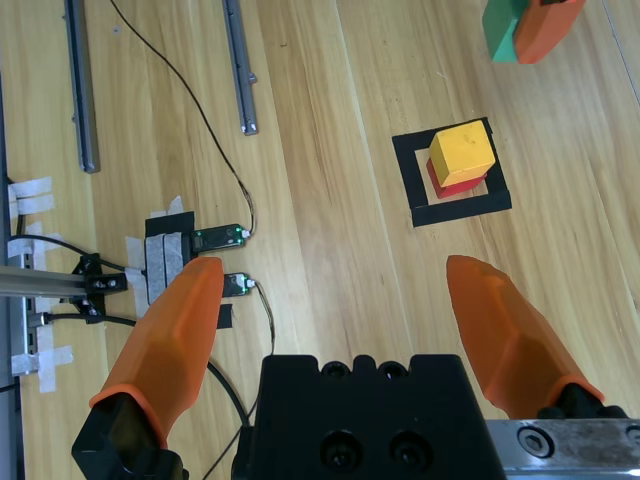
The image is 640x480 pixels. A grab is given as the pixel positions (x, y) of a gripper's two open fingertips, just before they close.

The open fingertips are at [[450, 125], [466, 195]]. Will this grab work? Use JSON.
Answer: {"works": true}

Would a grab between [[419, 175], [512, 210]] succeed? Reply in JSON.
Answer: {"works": false, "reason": "slips"}

